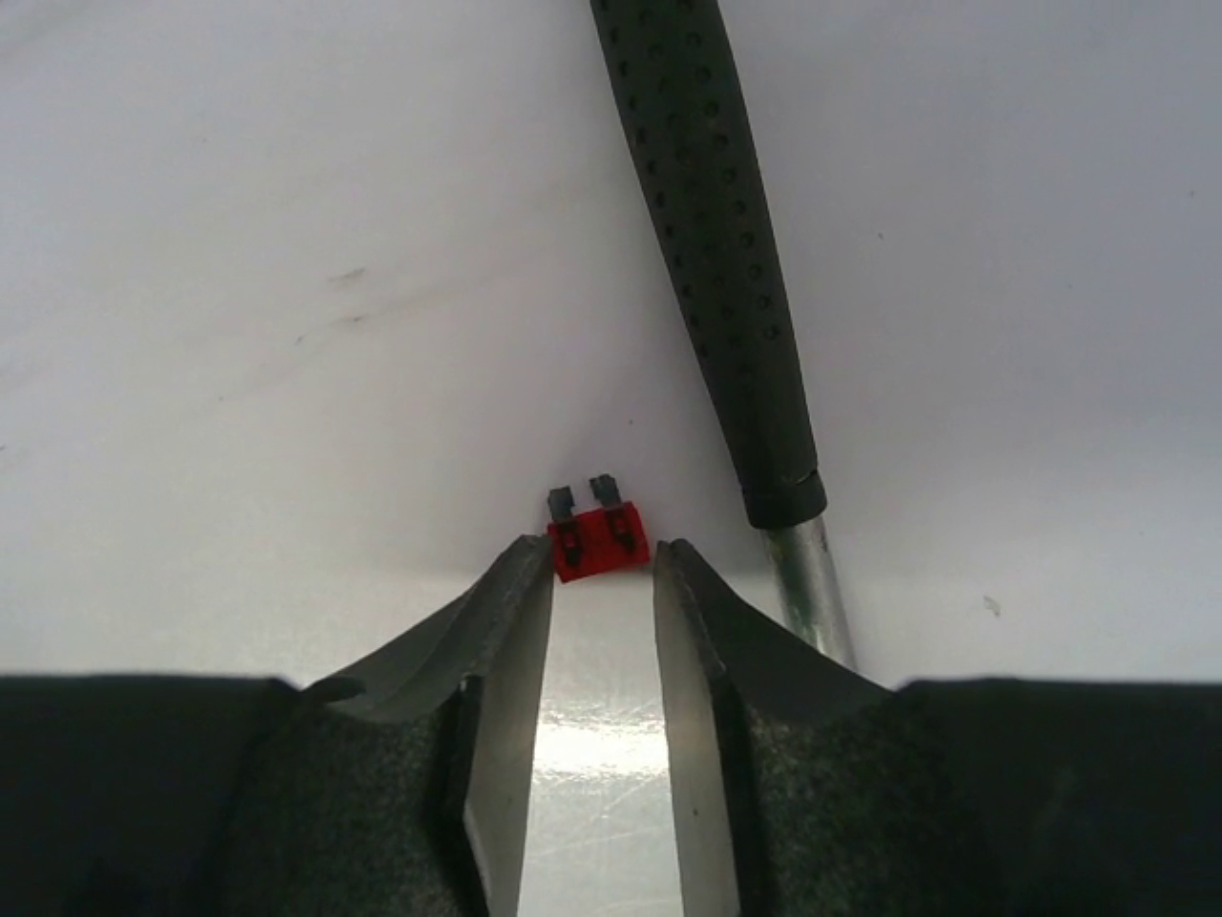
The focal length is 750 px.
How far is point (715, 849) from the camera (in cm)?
7.1
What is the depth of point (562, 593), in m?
0.152
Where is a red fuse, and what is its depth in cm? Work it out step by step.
Position in the image: (604, 539)
Opposite edges: (550, 536), (639, 515)
Size in pixels = sqrt((639 - 550)^2 + (536 - 515)^2) = 91 px
Physical size ≈ 1.8 cm
Depth = focal length * physical size / size in pixels = 750 * 1.8 / 91 = 14.8 cm
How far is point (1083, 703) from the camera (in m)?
0.033
